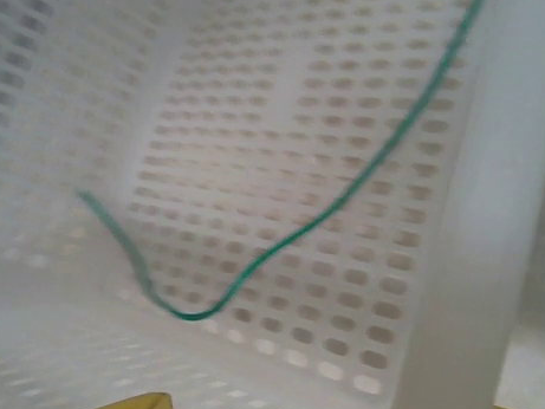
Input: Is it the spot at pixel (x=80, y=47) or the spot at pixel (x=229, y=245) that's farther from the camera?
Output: The spot at pixel (x=80, y=47)
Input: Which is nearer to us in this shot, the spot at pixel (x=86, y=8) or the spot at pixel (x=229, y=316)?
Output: The spot at pixel (x=229, y=316)
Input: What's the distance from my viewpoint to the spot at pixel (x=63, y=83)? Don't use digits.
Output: Twenty-seven centimetres
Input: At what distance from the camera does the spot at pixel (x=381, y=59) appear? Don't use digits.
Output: Twenty-two centimetres
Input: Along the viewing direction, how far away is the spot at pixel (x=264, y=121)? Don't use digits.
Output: Twenty-five centimetres
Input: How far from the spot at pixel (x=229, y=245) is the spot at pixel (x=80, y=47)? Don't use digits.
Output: Fifteen centimetres
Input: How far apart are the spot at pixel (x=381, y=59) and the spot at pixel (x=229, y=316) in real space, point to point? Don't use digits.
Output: Fourteen centimetres
